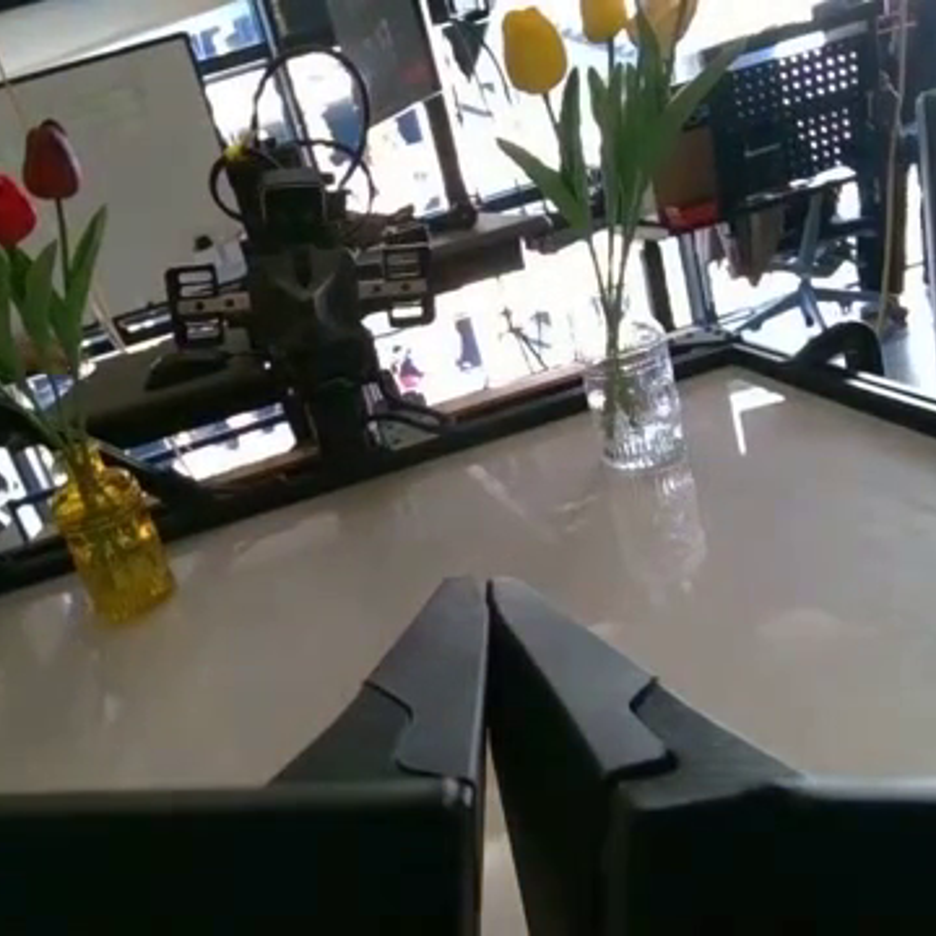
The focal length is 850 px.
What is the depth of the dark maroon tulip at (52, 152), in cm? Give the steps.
True size ≈ 4.7 cm
Endpoints: (52, 120), (52, 198)
Apparent size = 198 − 120 = 78 px
Depth = focal length × true size / apparent size = 850 × 4.7 / 78 = 51.2 cm
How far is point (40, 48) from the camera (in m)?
3.353
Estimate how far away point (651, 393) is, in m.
0.600
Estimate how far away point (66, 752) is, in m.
0.466
